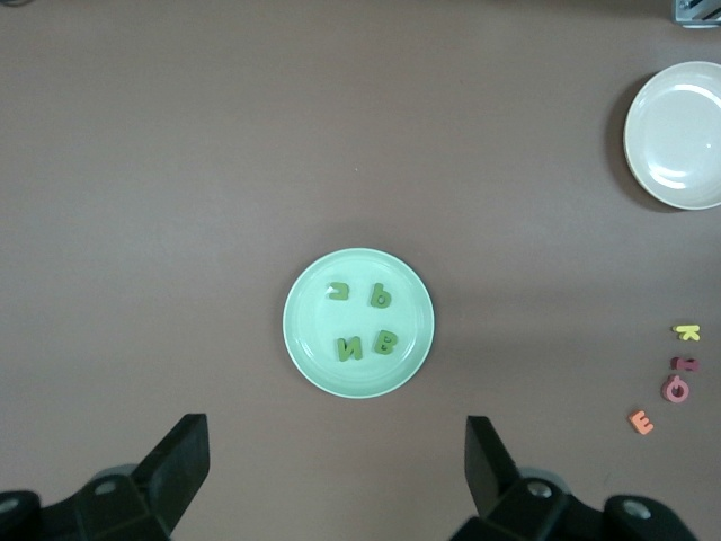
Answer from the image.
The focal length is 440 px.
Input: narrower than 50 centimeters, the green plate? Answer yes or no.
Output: Yes.
